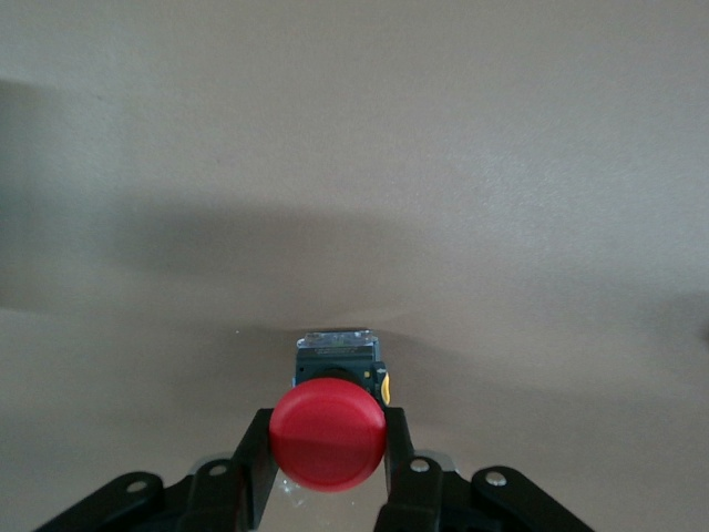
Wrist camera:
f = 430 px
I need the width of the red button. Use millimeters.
36 millimetres
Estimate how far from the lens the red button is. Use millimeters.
133 millimetres
